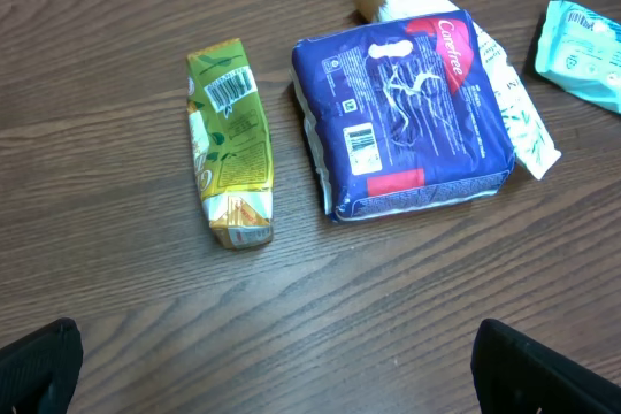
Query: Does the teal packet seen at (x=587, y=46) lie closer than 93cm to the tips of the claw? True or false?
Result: True
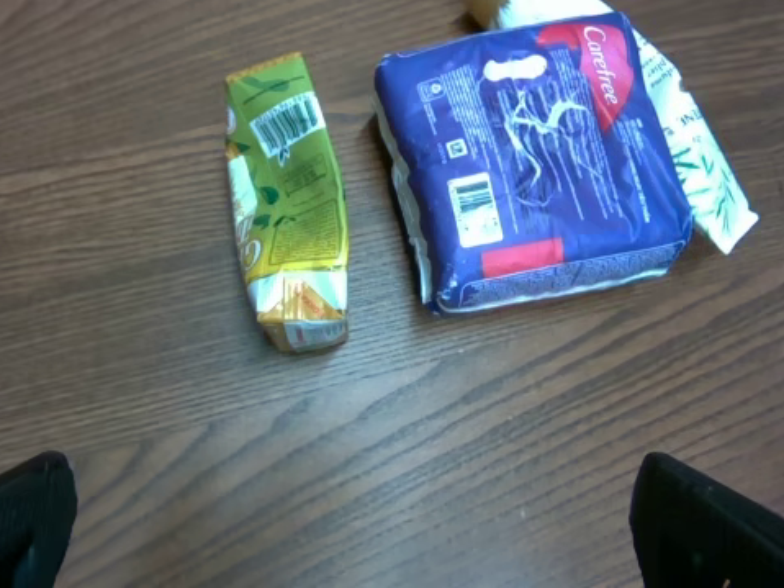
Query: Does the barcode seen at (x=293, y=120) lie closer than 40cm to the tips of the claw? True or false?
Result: True
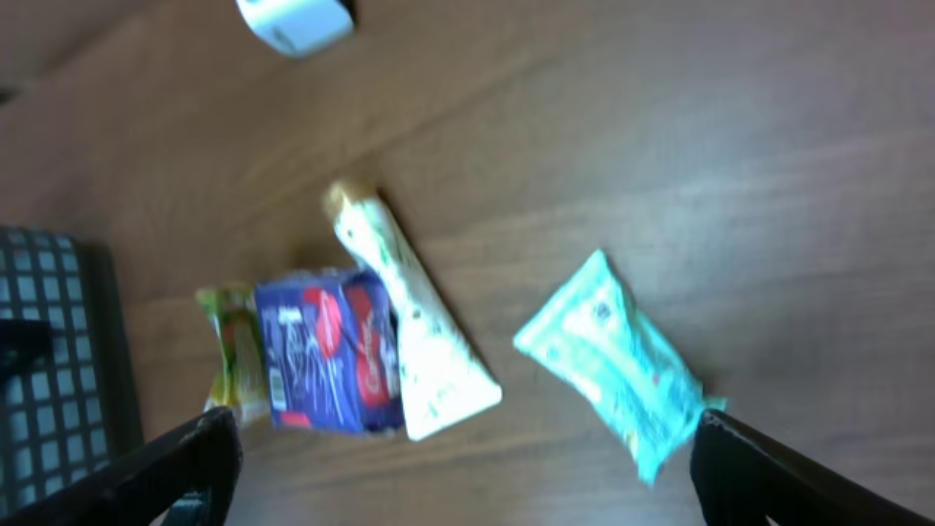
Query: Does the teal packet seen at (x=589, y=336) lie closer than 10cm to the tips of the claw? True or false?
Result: False
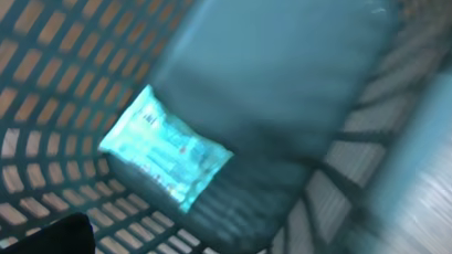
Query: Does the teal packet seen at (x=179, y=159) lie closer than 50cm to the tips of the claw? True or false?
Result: True
